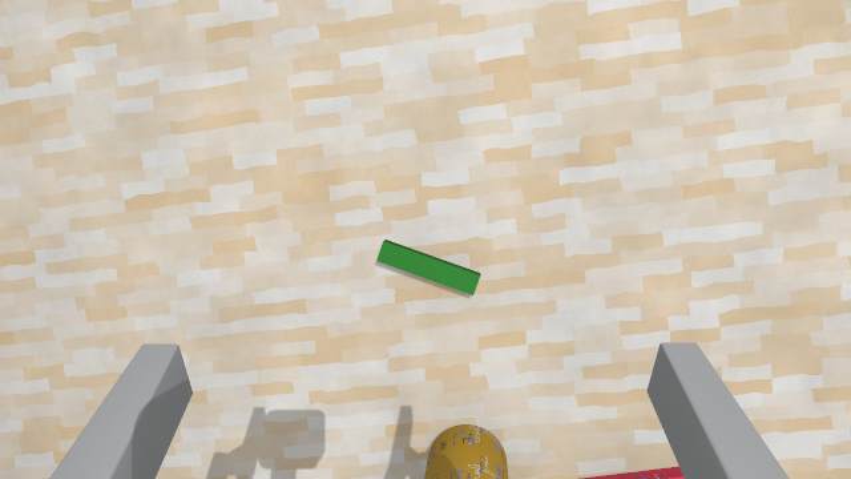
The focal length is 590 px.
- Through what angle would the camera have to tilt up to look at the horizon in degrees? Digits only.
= 82
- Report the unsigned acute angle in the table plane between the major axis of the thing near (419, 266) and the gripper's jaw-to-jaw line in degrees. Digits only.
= 19
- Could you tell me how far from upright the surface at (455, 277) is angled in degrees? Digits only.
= 90
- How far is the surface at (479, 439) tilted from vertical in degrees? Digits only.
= 0
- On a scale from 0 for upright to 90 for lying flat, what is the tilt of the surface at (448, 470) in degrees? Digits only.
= 0
